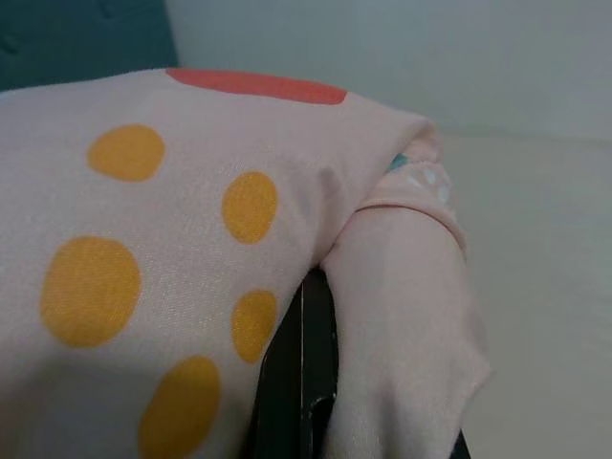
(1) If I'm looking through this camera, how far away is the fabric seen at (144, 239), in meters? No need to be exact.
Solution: The distance between the lens and the fabric seen at (144, 239) is 0.06 meters.
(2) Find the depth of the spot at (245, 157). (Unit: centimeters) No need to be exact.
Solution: Measured from the camera, the spot at (245, 157) is 7 centimeters away.
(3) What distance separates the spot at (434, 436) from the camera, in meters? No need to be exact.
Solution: The camera is separated from the spot at (434, 436) by 0.06 meters.
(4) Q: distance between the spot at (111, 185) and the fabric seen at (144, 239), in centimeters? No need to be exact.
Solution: The distance separating the spot at (111, 185) and the fabric seen at (144, 239) is roughly 1 centimeter.
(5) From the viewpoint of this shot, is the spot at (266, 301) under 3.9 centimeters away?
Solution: no
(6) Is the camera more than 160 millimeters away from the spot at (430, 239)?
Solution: no
